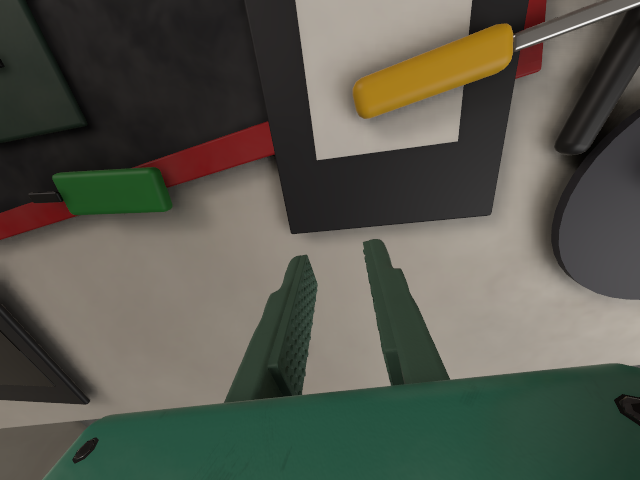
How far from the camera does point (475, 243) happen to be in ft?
0.75

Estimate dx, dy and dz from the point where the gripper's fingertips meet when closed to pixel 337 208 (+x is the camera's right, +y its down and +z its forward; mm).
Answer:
(4, -37, 64)

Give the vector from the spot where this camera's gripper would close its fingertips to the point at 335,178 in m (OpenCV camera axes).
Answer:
(0.001, -0.061, 0.053)

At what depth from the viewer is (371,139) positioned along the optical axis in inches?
7.21

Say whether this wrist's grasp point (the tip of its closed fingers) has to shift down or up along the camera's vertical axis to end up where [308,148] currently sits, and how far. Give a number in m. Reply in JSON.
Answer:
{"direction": "up", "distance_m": 0.083}

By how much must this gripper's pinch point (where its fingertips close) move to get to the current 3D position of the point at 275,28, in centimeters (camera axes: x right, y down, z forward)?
(-4.2, -15.3, 1.4)

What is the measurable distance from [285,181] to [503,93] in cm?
17.3

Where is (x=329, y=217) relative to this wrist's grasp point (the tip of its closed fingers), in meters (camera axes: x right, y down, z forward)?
(-0.003, -0.029, 0.069)

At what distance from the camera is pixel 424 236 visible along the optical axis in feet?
0.75

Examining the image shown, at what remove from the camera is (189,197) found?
23.0 cm

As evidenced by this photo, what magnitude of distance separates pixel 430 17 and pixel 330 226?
15.9cm

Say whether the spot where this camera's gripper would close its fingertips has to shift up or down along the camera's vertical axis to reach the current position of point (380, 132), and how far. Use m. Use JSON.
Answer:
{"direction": "up", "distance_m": 0.091}

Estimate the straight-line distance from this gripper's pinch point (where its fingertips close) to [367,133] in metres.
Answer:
0.10

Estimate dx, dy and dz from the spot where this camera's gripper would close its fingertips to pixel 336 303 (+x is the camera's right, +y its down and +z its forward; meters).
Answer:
(0.007, 0.066, 0.127)

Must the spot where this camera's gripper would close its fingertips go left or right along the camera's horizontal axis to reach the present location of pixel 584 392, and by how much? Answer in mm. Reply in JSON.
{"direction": "right", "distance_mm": 26}

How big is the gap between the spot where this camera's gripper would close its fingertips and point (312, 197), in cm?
7.9

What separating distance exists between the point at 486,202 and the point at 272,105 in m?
0.19

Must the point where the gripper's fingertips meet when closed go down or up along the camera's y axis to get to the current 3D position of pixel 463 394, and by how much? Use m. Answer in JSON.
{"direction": "down", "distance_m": 0.017}

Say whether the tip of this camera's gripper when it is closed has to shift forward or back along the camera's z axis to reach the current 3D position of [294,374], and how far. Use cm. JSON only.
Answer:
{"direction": "back", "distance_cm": 6.6}

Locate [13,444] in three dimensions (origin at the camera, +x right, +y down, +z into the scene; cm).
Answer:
(-210.6, 140.5, 160.3)
